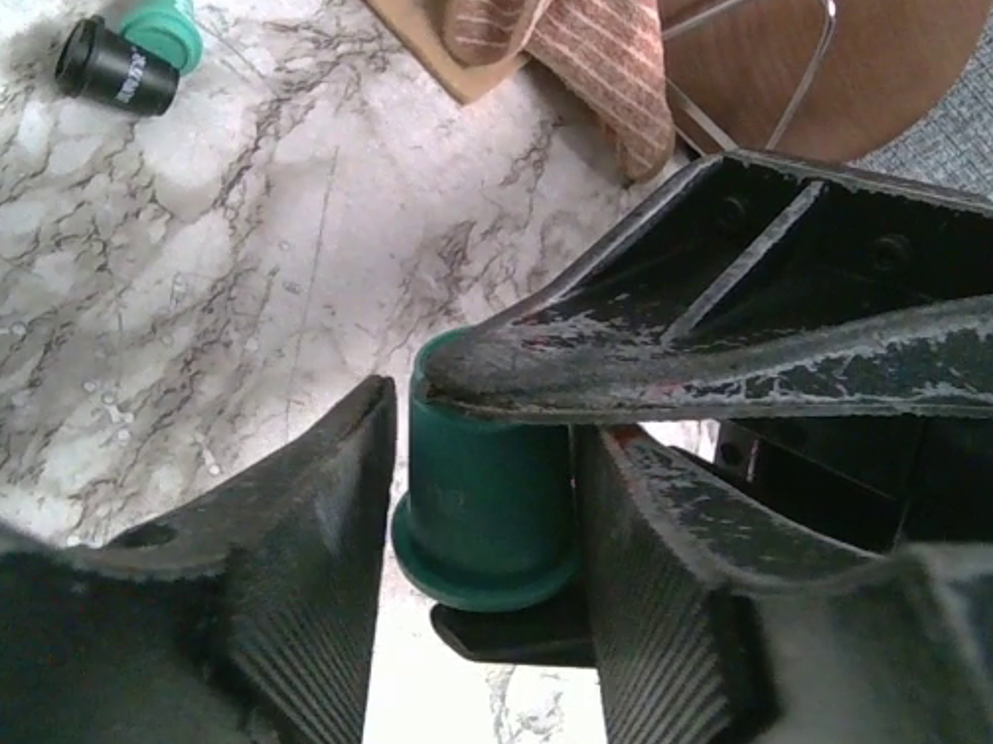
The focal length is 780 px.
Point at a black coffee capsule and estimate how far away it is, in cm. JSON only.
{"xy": [105, 70], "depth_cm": 32.0}
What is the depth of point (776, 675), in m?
0.054
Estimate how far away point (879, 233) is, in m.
0.134
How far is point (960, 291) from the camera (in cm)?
12.7
